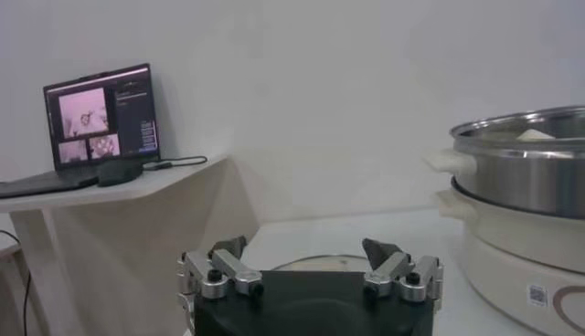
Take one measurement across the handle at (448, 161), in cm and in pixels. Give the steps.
Real size ≈ 6.3 cm
Endpoints: (425, 157), (476, 166)
Size in pixels = √((476 - 425)² + (166 - 157)²) = 52 px
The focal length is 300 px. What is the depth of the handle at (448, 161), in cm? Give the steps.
Depth = focal length × real size / size in pixels = 300 × 6.3 / 52 = 36.3 cm
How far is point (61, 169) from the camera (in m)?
0.868
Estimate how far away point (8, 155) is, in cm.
97.0
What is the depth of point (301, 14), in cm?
69.3
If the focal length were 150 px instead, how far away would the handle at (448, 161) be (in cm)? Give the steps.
Depth = focal length × real size / size in pixels = 150 × 6.3 / 52 = 18.2 cm
